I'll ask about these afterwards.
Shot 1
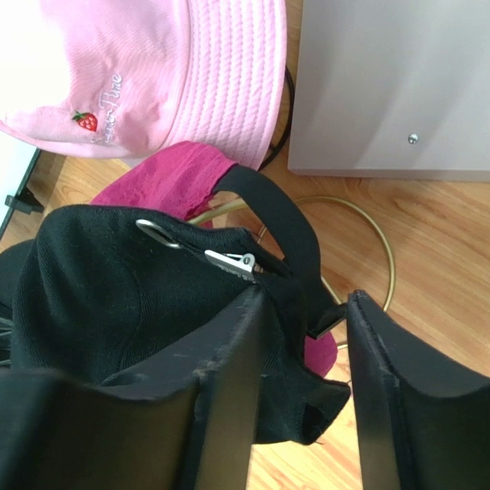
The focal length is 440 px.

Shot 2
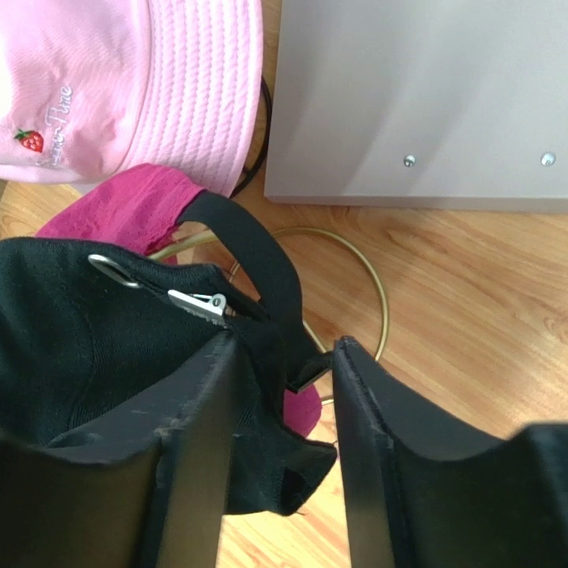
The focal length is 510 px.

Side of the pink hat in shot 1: left.
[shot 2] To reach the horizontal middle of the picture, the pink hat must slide right.
